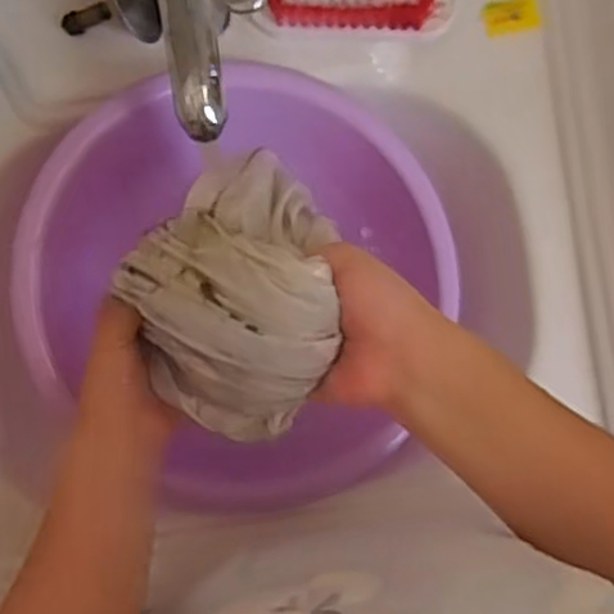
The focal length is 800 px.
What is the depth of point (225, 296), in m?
0.38
